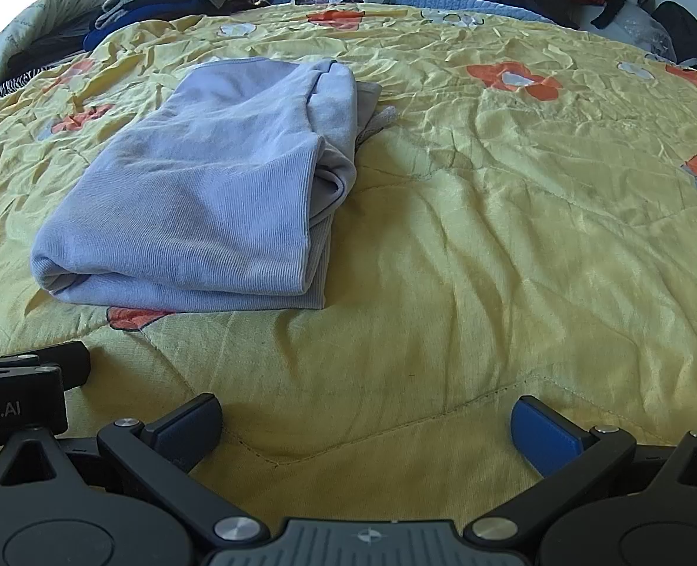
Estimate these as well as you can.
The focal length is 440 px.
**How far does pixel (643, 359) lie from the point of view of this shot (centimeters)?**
14.3 cm

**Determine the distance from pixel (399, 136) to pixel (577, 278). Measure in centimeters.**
14.2 cm

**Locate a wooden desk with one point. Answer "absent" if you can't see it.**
absent

